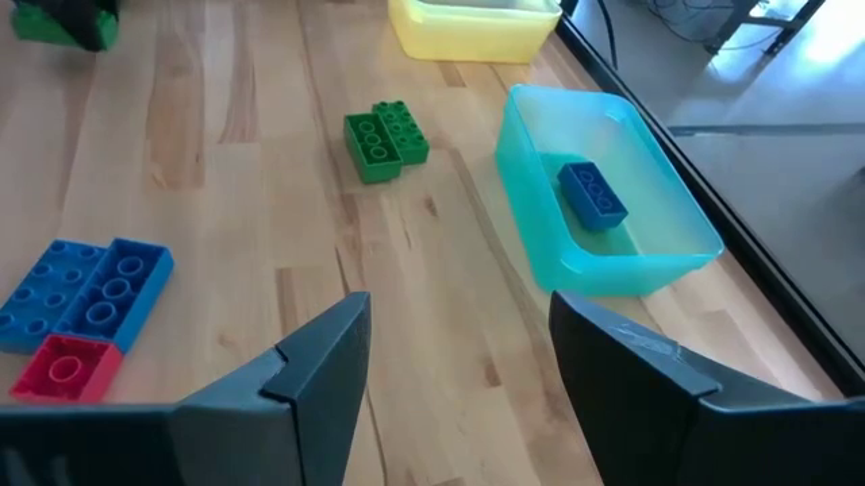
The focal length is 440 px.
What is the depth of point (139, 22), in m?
0.435
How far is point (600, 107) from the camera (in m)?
0.412
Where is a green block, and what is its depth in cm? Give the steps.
Position in the image: (373, 153)
Edge pixels: (352, 154), (391, 137)
Size in the image = sqrt((391 - 352)^2 + (154 - 137)^2) = 43 px
Physical size ≈ 3.7 cm
Depth = focal length * physical size / size in the image = 440 * 3.7 / 43 = 37.9 cm
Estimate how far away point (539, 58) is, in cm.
56.2
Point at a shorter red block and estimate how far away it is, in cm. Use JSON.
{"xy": [70, 371], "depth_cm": 22.3}
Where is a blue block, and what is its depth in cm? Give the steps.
Position in the image: (596, 204)
Edge pixels: (568, 164), (612, 228)
Size in the image = sqrt((612 - 568)^2 + (228 - 164)^2) = 78 px
Physical size ≈ 6.9 cm
Depth = focal length * physical size / size in the image = 440 * 6.9 / 78 = 38.9 cm
